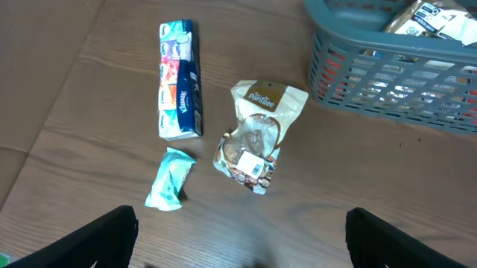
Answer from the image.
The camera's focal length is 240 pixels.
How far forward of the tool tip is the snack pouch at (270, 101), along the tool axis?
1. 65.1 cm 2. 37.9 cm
2
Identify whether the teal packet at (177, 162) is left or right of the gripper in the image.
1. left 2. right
1
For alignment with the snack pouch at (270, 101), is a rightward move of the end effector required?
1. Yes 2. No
1
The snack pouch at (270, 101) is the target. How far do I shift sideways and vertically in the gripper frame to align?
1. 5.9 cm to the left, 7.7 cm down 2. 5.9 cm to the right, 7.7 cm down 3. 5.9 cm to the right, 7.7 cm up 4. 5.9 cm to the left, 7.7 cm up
2
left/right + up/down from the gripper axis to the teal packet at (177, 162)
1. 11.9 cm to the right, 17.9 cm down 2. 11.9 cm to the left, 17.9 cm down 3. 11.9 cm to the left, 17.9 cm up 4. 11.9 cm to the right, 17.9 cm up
2
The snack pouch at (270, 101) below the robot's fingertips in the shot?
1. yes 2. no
2
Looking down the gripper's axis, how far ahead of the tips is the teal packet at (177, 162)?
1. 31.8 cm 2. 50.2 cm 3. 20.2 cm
1
